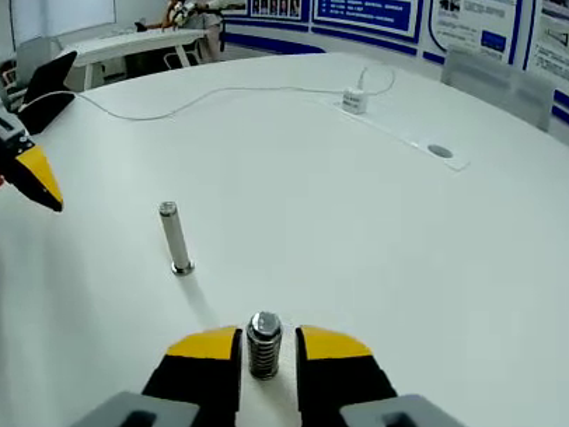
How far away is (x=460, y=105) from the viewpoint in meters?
0.632

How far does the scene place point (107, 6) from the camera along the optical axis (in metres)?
2.895

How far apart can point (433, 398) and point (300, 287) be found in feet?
0.392

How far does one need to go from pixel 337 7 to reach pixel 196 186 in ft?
8.943

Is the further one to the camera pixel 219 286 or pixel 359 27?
pixel 359 27

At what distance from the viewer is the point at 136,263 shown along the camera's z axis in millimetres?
204

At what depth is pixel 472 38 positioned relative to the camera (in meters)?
1.444

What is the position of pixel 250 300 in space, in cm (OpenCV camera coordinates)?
(-2.2, 5.8, 19.1)

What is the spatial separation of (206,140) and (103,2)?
4.528 m

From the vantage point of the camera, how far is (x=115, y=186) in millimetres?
277

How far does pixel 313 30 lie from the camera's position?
255.3cm

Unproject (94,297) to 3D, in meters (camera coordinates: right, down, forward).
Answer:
(-0.134, 0.063, 0.174)

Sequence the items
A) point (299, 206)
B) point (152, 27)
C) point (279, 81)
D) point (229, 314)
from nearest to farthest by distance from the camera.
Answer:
point (229, 314)
point (299, 206)
point (279, 81)
point (152, 27)

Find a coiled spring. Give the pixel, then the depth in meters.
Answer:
[264, 343], 0.117 meters

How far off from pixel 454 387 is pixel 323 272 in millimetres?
128

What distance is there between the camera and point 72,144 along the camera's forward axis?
34.9 centimetres

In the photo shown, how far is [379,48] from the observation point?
210.5cm

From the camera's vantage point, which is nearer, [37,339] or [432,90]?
[37,339]
